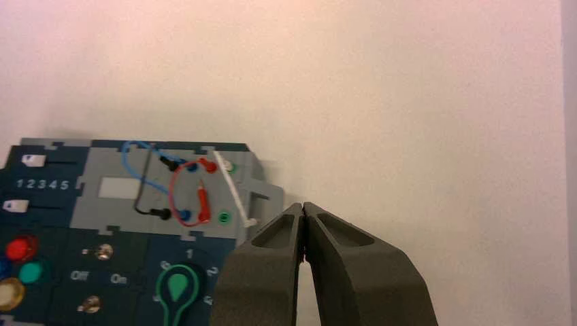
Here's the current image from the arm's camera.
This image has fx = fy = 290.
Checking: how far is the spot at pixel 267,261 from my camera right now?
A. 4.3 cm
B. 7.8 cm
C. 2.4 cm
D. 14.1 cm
B
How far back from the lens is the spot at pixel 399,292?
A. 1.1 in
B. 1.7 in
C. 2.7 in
C
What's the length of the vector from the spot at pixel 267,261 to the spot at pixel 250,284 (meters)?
0.009 m
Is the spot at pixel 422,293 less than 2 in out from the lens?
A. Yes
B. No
B
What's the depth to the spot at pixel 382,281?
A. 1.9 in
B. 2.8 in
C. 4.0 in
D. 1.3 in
B
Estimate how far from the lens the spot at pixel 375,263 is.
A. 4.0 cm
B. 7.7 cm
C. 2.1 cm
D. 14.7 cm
B
